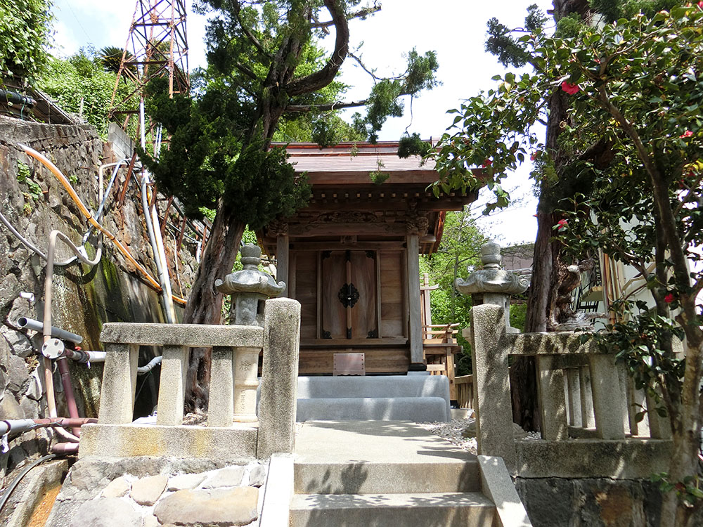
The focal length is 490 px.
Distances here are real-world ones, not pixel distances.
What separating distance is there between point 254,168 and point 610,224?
12.1 ft

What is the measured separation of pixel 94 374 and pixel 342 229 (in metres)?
4.45

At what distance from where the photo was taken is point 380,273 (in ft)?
30.5

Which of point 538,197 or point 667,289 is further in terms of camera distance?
point 538,197

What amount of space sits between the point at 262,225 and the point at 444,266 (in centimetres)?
1696

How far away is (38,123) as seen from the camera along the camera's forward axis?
245 inches

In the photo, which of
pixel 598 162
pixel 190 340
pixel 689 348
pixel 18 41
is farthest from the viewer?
pixel 18 41

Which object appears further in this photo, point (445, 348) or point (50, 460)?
point (445, 348)

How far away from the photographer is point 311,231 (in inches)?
338

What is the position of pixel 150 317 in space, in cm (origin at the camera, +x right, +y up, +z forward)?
(-359, -98, 871)

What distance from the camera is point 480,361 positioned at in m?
3.72

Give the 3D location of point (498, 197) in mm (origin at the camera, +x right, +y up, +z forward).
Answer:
(1000, 446, 3305)

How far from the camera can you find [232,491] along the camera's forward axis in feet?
10.9

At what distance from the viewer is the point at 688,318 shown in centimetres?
300

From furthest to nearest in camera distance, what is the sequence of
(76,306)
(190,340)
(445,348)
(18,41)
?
1. (445,348)
2. (18,41)
3. (76,306)
4. (190,340)

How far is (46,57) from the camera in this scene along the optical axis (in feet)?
27.6

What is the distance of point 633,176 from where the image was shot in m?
3.77

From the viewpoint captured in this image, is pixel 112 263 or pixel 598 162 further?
pixel 112 263

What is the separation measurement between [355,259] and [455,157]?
598 cm

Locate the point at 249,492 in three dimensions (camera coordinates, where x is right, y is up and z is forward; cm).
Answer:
(-69, -156, 332)

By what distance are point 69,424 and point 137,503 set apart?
1.52 meters

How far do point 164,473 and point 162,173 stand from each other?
332 centimetres

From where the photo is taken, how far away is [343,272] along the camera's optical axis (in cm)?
925
